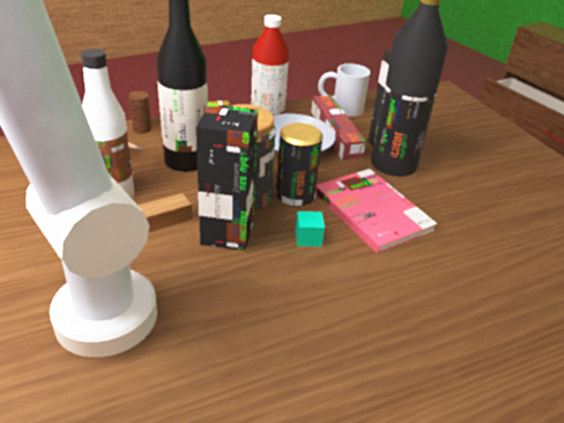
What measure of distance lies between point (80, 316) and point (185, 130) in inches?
14.32

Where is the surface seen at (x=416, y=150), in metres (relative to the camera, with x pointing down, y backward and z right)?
(-0.107, -0.926, 0.237)

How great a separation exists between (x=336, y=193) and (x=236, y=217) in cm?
20.9

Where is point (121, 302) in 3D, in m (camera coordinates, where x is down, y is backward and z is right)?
(0.101, -0.611, -0.179)

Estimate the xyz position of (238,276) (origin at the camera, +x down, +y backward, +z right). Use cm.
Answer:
(8.8, -72.8, -5.8)

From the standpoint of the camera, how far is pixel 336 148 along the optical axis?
100.1 centimetres

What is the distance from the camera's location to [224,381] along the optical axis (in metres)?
0.598

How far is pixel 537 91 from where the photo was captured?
6.594 ft

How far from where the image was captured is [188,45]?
80.2cm

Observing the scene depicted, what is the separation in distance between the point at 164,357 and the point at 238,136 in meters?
0.272

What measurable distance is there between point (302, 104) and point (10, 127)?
77.1 centimetres

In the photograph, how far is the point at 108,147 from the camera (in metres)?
0.771

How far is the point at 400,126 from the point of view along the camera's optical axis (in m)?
0.892

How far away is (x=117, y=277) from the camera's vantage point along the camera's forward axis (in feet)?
1.926

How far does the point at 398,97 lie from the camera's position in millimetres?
867

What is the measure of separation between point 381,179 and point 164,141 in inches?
14.68

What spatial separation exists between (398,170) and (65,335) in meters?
0.598

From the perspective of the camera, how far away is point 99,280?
0.574 metres
